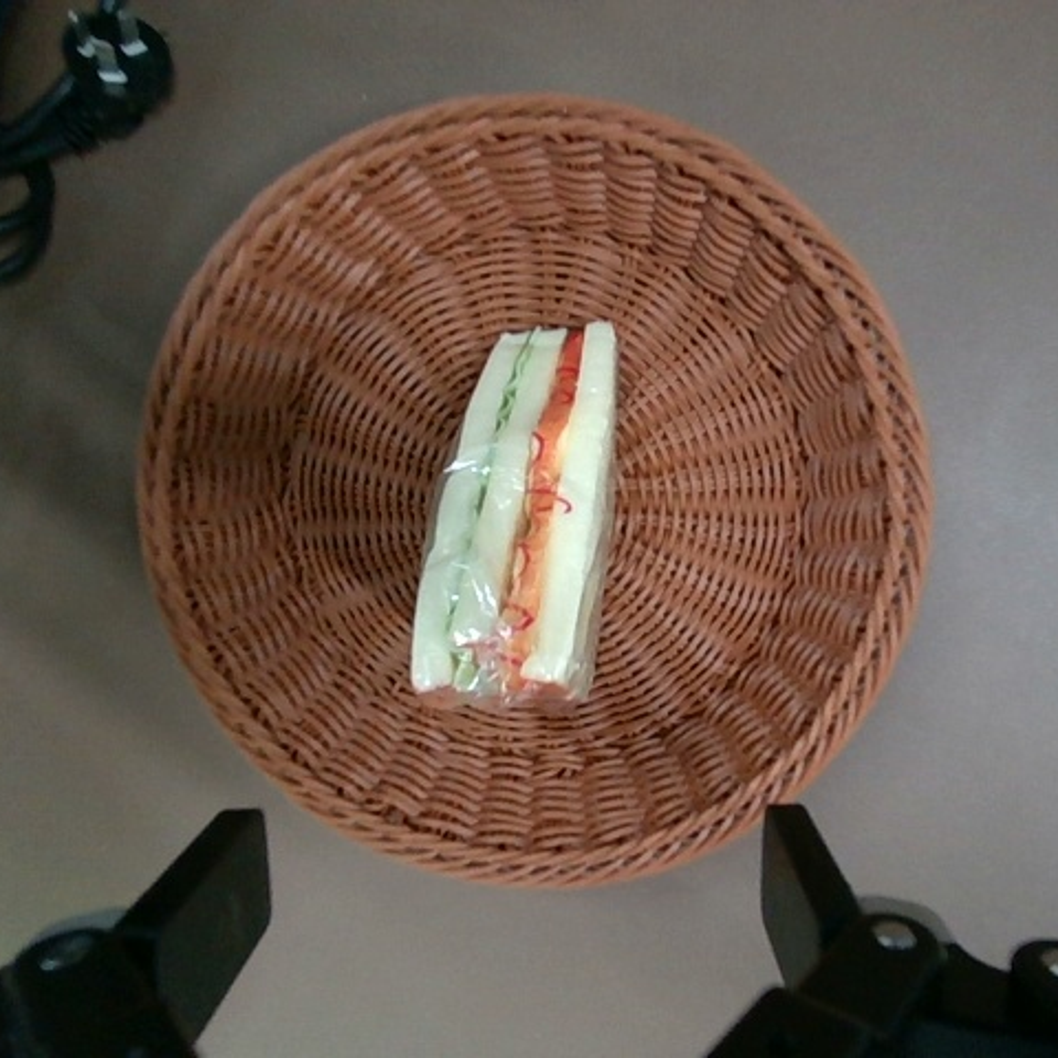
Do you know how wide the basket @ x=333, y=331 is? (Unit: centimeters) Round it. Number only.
29
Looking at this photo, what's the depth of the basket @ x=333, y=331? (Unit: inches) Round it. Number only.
14
